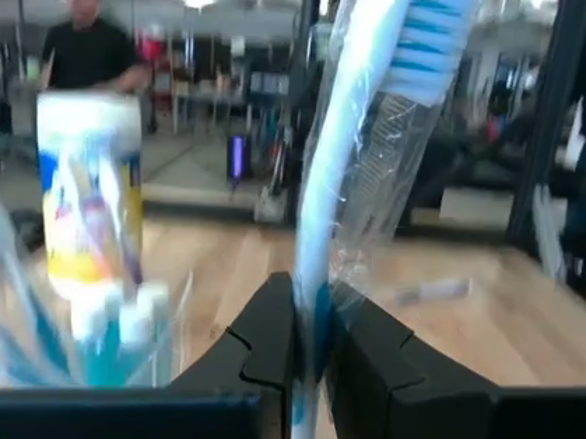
Query: Tell me the distance between the surface at (199, 311) and the surface at (284, 291). Answer in cm.
Result: 41.3
Query: Which is the closer of the two, the surface at (355, 51) or the surface at (465, 318)?
Result: surface at (355, 51)
Query: 30 cm — is the surface at (199, 311) closer than that to the camera?
Result: nope
Query: Looking at this photo, is the surface at (388, 90) or the surface at (385, 385) farther from where the picture was taken?
Result: surface at (388, 90)
Query: Need depth of the surface at (284, 291) from the camera. Answer in cm.
Result: 9.5
